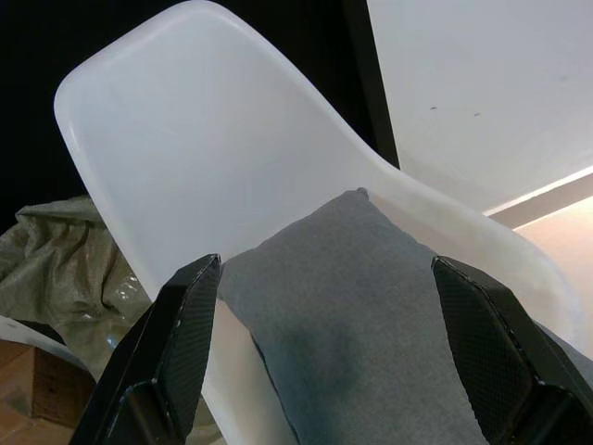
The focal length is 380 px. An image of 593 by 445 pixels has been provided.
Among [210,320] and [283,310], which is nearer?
[210,320]

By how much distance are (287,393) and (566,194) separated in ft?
2.868

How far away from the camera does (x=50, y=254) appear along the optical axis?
606mm

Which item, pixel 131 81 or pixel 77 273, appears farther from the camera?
pixel 77 273

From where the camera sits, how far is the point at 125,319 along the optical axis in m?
0.650

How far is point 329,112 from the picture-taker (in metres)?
0.555

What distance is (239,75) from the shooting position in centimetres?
52.2

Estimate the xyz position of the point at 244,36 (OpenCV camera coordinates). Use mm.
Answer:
(-71, -246, 507)

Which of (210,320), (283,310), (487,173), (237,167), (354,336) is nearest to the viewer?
(210,320)

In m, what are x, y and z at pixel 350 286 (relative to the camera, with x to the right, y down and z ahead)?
(0.062, 0.078, 0.428)

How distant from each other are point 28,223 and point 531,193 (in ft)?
3.452

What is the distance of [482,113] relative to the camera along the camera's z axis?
71.5 cm

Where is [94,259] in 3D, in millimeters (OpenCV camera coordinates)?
(-344, 71, 633)

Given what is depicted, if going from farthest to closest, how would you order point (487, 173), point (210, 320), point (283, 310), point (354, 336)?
point (487, 173)
point (283, 310)
point (354, 336)
point (210, 320)

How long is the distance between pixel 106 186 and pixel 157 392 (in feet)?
1.563

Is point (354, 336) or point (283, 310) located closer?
point (354, 336)

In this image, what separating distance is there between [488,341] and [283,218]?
0.507 m

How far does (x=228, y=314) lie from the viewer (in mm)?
480

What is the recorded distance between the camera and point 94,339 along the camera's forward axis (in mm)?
665

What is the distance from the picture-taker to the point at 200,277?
95mm

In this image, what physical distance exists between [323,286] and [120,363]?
383 millimetres

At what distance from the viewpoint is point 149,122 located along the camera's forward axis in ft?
1.672

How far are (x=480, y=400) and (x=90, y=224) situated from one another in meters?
0.684
